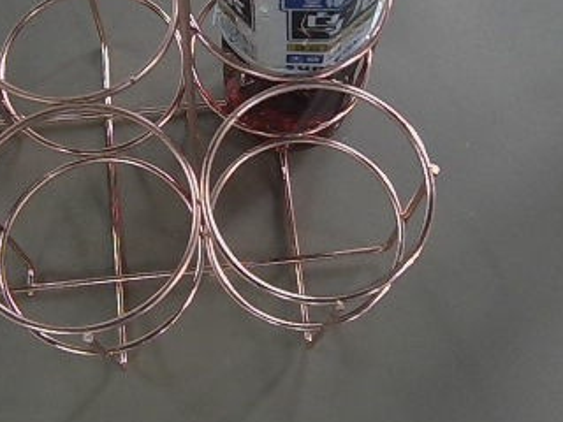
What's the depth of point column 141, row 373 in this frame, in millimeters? Close to 390 millimeters.
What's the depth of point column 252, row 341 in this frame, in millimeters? Close to 398 millimeters.
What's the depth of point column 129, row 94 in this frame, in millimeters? Close to 432 millimeters.
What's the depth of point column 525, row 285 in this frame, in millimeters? Close to 415 millimeters.
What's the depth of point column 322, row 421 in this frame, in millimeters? Close to 390 millimeters.
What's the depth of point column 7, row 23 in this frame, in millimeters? Close to 438 millimeters.
